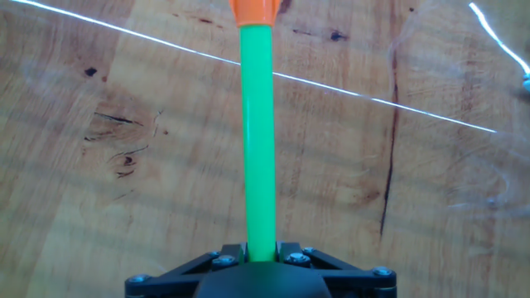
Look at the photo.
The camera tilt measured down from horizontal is 77 degrees.
